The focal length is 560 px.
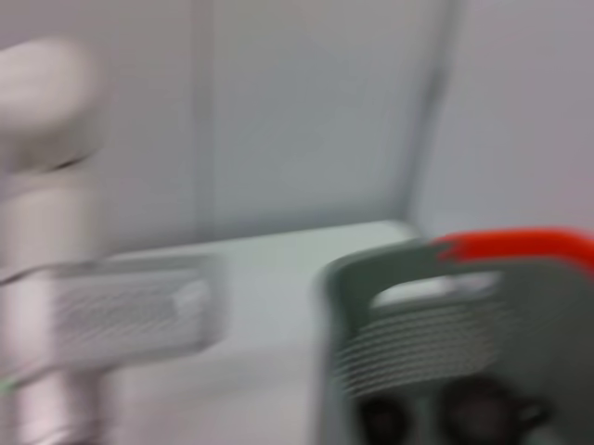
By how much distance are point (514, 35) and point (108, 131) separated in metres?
0.474

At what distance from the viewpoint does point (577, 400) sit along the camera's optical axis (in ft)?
1.750

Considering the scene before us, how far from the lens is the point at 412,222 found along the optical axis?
2.848 ft

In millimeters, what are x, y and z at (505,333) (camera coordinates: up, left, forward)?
(-102, -191, 534)

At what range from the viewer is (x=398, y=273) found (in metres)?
0.459

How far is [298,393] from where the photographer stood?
560 millimetres

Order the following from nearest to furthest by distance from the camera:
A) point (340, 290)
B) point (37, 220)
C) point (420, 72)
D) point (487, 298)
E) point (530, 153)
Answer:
1. point (37, 220)
2. point (340, 290)
3. point (487, 298)
4. point (530, 153)
5. point (420, 72)

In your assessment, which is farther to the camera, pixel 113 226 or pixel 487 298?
pixel 113 226

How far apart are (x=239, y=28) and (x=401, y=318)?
0.373 metres

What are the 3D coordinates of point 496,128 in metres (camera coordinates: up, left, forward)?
(0.114, -0.228, 0.667)

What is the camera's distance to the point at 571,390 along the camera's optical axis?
54.0 cm

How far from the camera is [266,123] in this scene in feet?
2.367

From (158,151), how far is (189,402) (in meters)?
0.316

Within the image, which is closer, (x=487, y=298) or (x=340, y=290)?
(x=340, y=290)

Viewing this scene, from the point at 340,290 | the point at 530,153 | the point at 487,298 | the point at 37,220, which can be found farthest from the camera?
the point at 530,153

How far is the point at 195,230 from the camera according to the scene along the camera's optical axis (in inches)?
31.14

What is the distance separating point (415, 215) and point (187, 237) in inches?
13.60

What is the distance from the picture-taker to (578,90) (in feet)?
1.771

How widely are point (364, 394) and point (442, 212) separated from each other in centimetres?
35.7

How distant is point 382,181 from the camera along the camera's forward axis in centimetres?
82.2

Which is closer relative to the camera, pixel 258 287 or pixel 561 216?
pixel 561 216

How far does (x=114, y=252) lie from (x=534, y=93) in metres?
0.538

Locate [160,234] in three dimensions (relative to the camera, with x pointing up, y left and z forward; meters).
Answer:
(-0.013, 0.197, 0.776)
